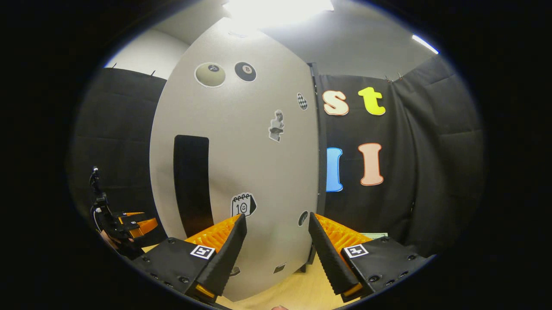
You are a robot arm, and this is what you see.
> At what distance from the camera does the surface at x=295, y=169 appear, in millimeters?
Approx. 266 mm.
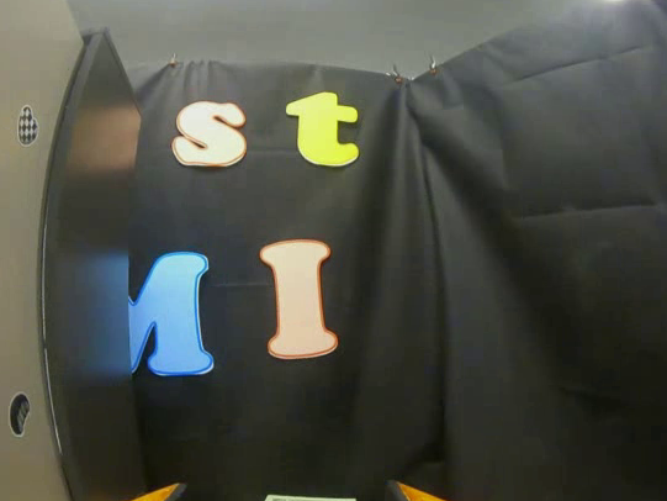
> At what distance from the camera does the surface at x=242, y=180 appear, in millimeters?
Approx. 950 mm.
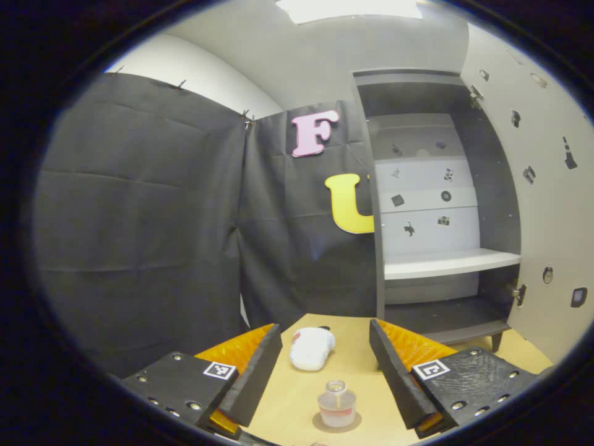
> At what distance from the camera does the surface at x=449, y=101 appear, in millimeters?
Approx. 439 mm.
